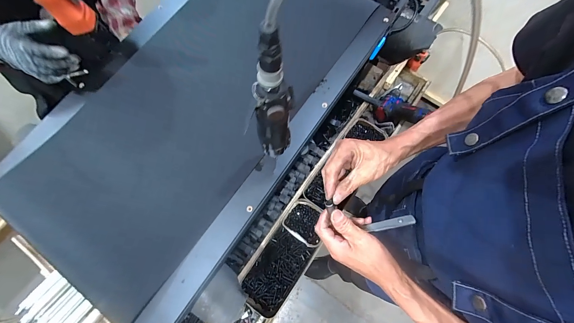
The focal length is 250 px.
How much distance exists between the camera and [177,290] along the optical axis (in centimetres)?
43.9

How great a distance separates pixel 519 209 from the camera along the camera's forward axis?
223 mm

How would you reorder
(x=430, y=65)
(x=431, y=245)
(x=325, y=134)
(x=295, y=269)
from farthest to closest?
(x=430, y=65), (x=325, y=134), (x=295, y=269), (x=431, y=245)

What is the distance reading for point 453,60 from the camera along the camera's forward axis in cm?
122.2

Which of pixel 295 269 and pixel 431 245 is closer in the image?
pixel 431 245

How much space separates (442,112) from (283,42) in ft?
1.730

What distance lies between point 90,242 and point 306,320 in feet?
3.508

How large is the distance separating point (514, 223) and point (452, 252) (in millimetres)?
95

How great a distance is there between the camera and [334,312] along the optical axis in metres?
1.229

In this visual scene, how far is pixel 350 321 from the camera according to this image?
1213 millimetres

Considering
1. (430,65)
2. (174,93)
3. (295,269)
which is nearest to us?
(174,93)

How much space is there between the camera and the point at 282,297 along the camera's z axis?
2.317ft

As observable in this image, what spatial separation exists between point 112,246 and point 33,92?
0.655 meters

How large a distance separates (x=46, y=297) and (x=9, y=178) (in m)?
0.418

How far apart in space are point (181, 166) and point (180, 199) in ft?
0.243

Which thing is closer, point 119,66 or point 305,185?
point 119,66

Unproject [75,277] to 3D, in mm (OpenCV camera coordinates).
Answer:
(-375, 206, 448)

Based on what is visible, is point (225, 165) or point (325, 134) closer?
point (225, 165)

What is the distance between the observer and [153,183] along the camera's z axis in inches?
21.24

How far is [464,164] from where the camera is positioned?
0.297 meters

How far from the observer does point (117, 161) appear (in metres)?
0.520

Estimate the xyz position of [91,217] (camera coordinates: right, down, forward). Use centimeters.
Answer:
(-38.2, 10.8, 49.4)

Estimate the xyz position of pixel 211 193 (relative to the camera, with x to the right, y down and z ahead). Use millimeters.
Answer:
(-170, 71, 570)
